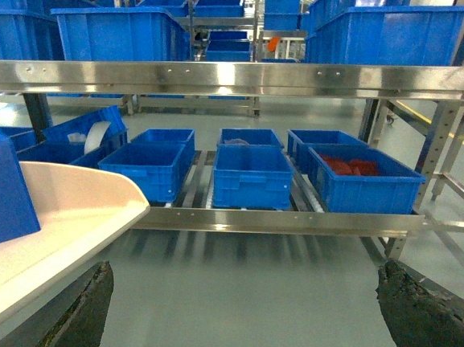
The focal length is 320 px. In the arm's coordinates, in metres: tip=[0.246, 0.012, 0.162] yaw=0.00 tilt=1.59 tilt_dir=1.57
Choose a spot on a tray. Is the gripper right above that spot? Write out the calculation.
Tray: pixel (55, 218)
Going straight down, the gripper lands: below the picture
Error right in the picture ≈ -0.155 m
Error up in the picture ≈ 0.169 m
Picture right, in the arm's axes = (cos(yaw), sin(yaw)) = (cos(0.00), sin(0.00)) = (1.000, 0.000)
Picture up, in the arm's axes = (-sin(yaw), cos(yaw)) = (0.000, 1.000)
Move = error right * picture right + error up * picture up = -0.155 * (1.000, 0.000) + 0.169 * (0.000, 1.000) = (-0.155, 0.169) m
Target = tip + move = (0.246, 0.012) + (-0.155, 0.169) = (0.091, 0.181) m
Distance to move = sqrt((-0.155)^2 + 0.169^2) = 0.229 m
Lined up (within 0.02 m)? 0.229 >= 0.02, so no
